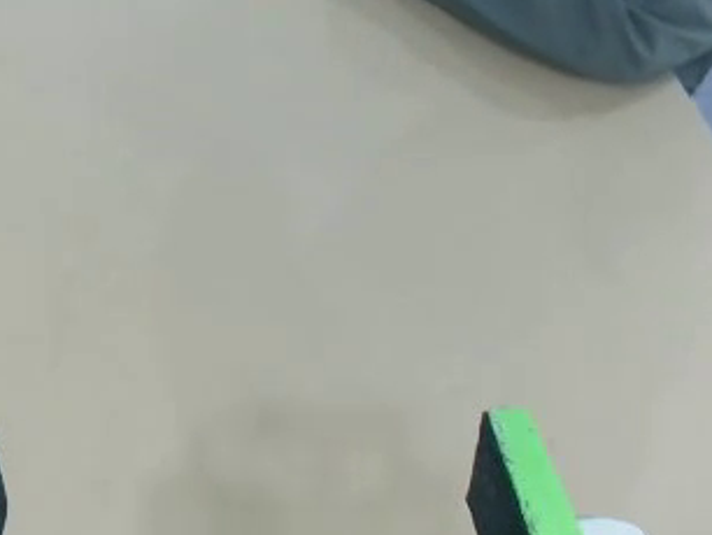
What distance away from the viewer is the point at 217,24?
0.527 meters

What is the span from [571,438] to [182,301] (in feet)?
0.779

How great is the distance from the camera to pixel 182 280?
48.1 centimetres

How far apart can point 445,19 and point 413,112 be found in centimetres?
7.3

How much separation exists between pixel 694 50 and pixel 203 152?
31.1 cm

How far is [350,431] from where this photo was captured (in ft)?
1.526

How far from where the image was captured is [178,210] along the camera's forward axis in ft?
1.615

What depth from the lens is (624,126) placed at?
1.730ft

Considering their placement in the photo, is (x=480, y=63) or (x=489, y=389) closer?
(x=489, y=389)

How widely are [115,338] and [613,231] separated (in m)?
0.305

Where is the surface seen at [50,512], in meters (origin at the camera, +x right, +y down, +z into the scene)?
(-0.168, 0.141, 0.441)

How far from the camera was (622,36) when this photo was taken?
0.470 meters

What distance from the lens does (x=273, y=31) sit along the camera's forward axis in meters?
0.528

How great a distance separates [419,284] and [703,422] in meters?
0.194

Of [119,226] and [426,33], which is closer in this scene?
[119,226]

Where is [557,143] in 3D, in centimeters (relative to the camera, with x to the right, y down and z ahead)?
(12.8, -7.6, 52.0)

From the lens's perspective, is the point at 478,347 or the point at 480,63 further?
the point at 480,63

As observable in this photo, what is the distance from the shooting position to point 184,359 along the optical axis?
470 millimetres

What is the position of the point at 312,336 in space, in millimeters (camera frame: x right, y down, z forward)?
(-24, 39, 478)

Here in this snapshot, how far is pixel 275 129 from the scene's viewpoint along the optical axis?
509mm

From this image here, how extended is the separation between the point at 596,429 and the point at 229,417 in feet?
0.691
